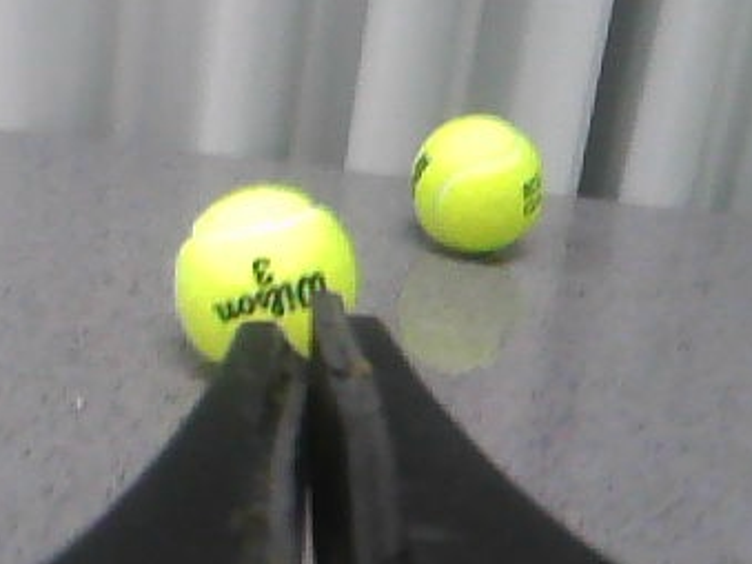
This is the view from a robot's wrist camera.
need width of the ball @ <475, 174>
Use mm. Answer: 62 millimeters.
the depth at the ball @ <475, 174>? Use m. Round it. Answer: 0.52 meters.
